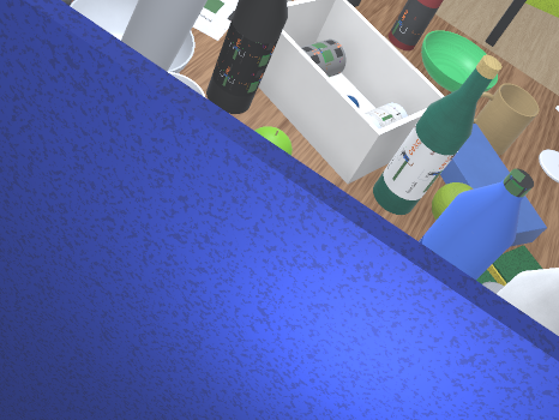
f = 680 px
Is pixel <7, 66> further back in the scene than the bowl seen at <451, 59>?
no

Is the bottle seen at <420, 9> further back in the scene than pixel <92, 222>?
yes

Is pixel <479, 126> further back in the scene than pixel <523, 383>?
yes

